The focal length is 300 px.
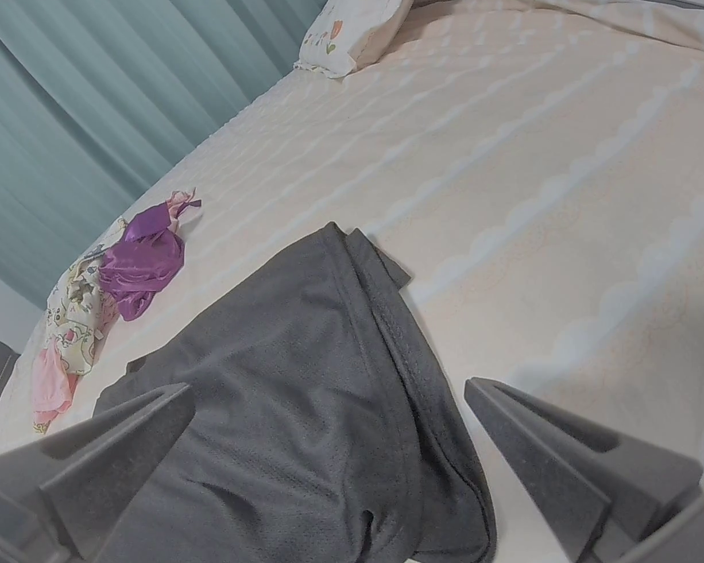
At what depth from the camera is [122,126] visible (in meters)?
1.156

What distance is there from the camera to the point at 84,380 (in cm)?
35.8

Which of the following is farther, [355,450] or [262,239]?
[262,239]

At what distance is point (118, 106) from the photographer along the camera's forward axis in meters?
1.081

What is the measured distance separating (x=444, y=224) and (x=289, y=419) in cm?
15.5

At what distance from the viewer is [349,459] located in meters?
0.127

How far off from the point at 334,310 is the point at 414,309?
5.0 cm

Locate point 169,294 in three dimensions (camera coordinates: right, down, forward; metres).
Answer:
(-0.245, 0.023, 0.361)

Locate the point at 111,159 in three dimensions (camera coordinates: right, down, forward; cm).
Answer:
(-134.2, -64.5, 124.9)

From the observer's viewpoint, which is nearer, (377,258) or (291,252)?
(377,258)

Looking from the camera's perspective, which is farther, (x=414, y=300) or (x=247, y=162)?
(x=247, y=162)

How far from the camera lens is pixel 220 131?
0.985m

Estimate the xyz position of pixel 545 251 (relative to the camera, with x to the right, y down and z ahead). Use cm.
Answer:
(10.9, -1.4, 15.2)

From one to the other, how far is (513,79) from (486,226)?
8.13 inches

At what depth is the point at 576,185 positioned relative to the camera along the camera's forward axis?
0.160 m

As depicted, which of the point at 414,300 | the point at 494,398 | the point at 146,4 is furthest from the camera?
the point at 146,4

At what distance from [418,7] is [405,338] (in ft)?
2.735

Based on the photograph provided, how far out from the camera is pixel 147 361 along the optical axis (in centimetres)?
22.9

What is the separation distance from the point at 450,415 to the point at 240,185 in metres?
0.456

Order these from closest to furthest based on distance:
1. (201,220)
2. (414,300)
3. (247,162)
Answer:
(414,300) → (201,220) → (247,162)

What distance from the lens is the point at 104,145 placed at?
1185 mm

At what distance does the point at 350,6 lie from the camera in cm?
46.0

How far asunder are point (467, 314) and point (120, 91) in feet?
5.837
